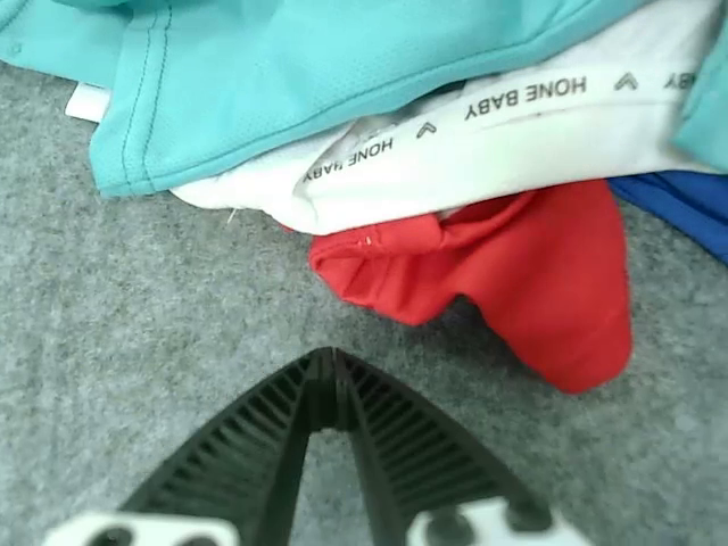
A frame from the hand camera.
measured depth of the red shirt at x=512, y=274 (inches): 5.1
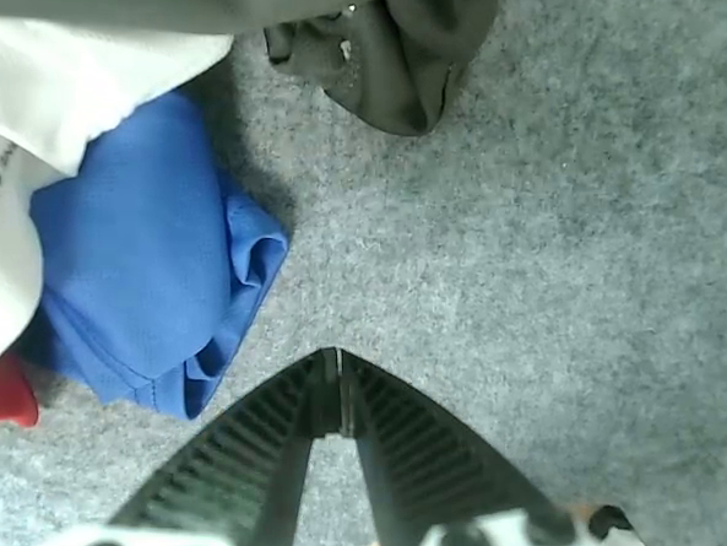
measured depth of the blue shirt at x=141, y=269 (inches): 5.8
